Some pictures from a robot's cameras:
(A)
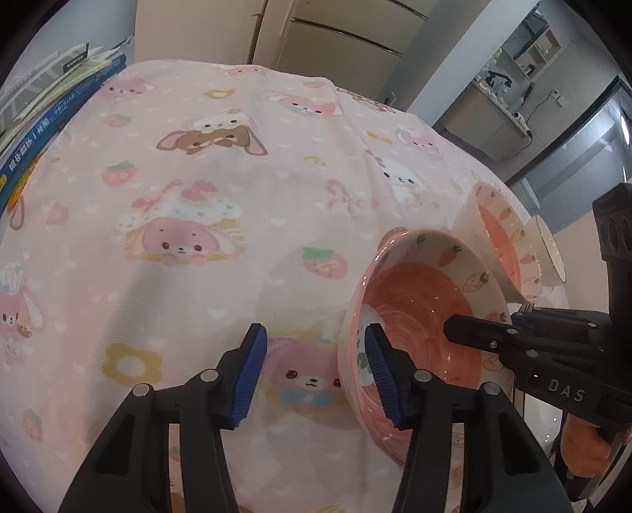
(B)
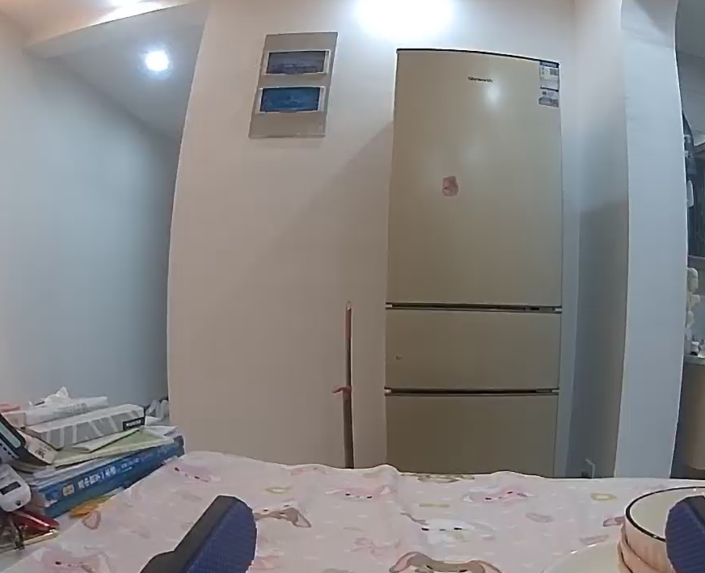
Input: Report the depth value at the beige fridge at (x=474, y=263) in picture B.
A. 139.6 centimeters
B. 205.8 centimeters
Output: A
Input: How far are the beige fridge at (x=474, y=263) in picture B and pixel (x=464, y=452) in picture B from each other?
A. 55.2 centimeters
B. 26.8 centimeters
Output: A
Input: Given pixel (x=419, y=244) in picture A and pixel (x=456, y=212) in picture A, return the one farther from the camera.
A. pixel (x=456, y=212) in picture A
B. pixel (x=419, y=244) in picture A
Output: A
